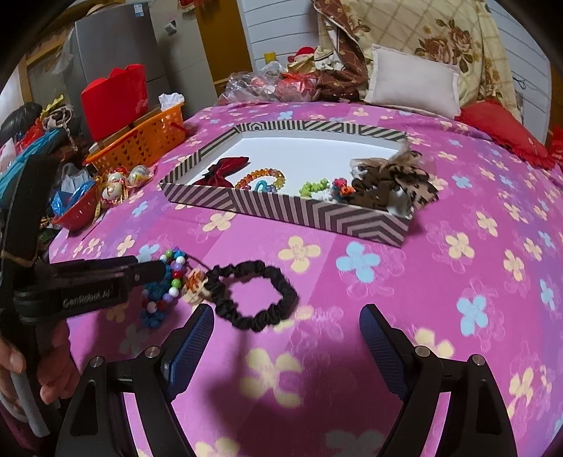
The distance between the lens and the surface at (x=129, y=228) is 28.2 centimeters.
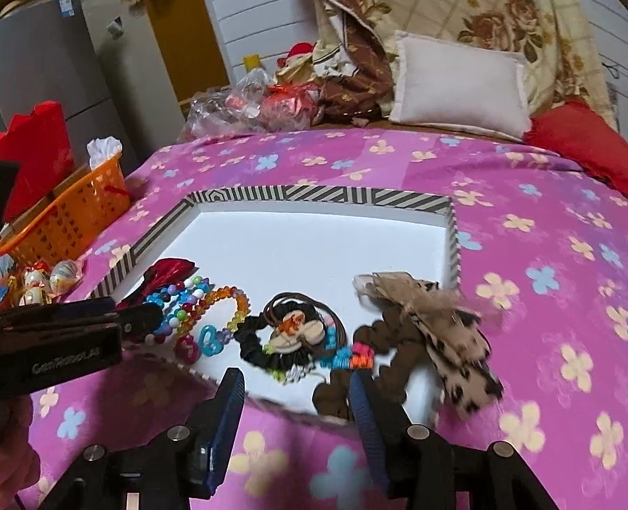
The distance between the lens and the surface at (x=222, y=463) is 6.5 centimeters.
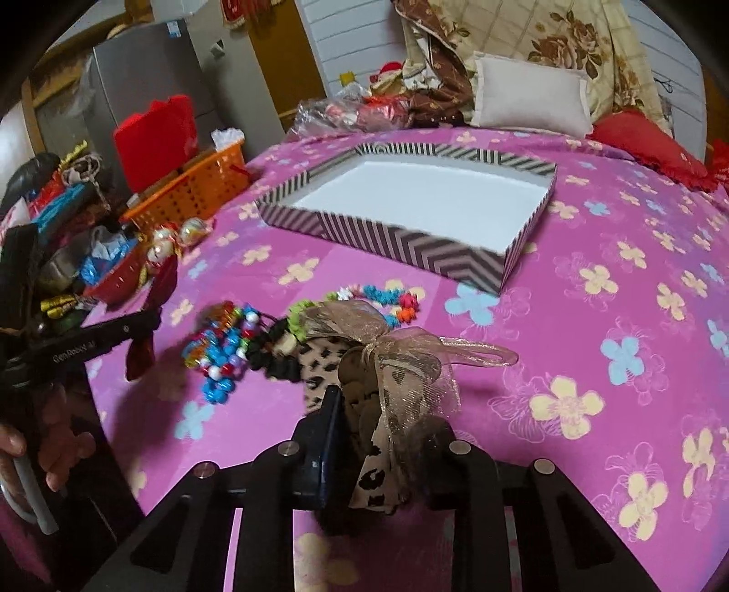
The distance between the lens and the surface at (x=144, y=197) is 39.2 centimeters.
